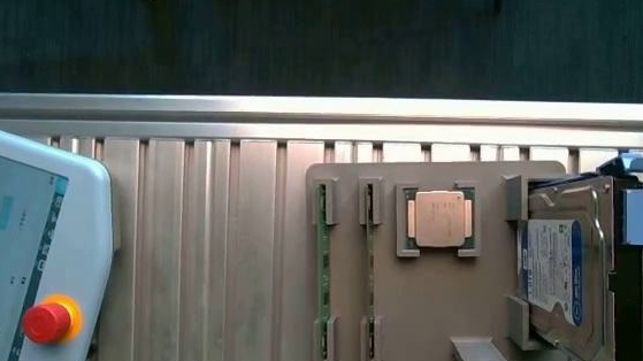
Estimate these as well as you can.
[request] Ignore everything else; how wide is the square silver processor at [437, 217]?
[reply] 0.047 meters
